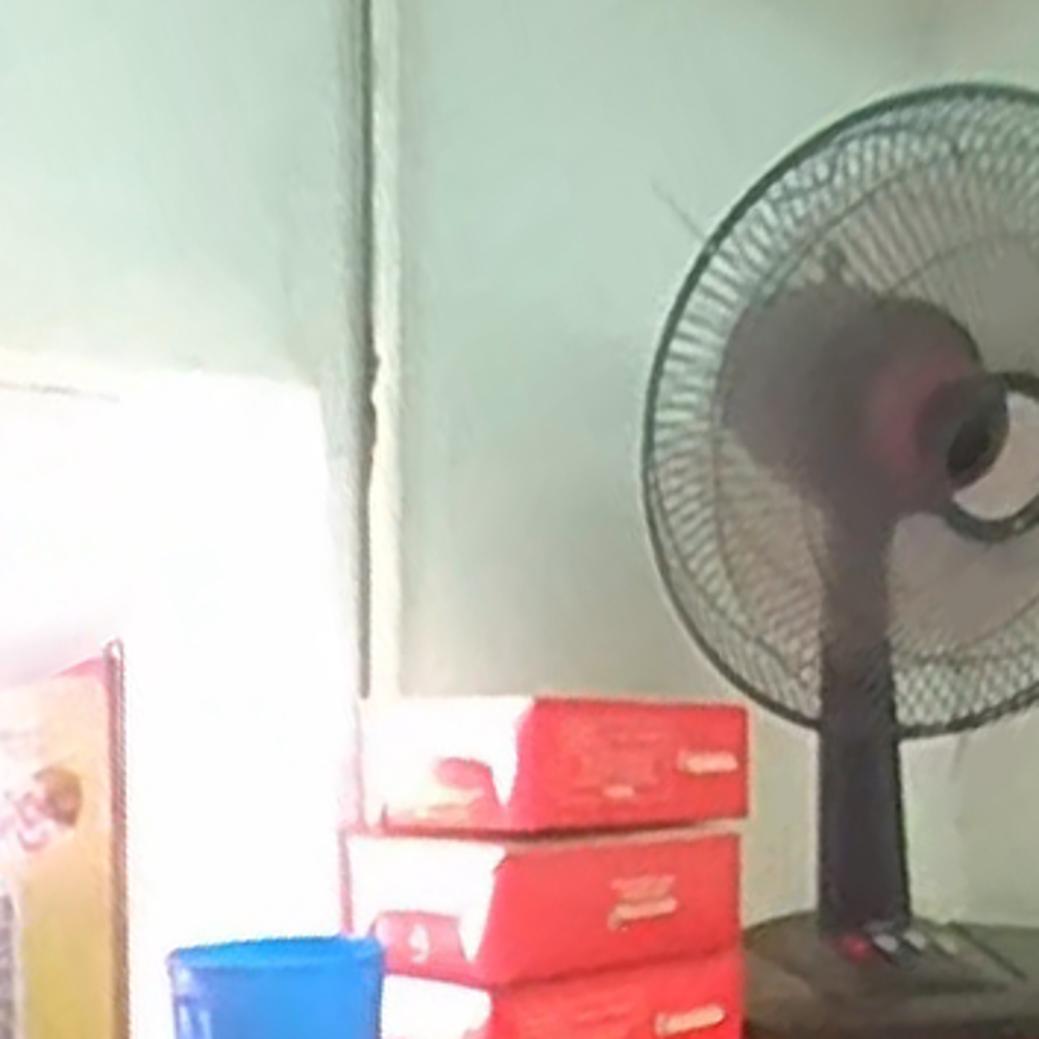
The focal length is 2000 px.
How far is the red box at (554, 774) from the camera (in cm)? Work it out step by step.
Endpoints: (356, 764), (751, 764)
Actual size ≈ 19.3 cm
Size in pixels = 751 − 356 = 395 px
Distance from the camera = focal length × actual size / size in pixels = 2000 × 19.3 / 395 = 97.7 cm
